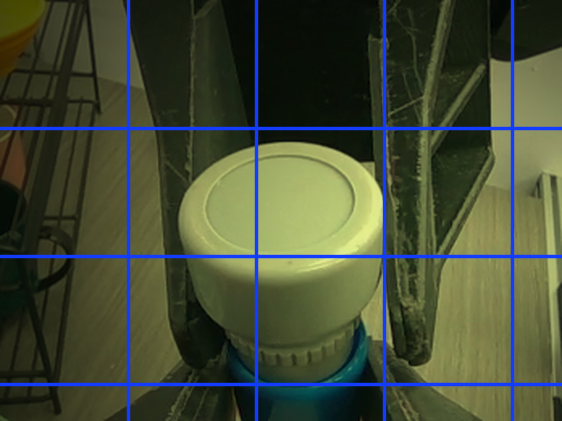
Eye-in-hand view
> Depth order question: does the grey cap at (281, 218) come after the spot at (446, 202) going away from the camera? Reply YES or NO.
NO
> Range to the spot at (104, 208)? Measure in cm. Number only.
65.9
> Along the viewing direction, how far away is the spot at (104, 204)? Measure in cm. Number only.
66.4
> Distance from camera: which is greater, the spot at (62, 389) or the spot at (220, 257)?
spot at (62, 389)
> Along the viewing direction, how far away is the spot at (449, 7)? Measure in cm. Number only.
11.3
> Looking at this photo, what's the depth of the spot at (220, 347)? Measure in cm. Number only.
12.6
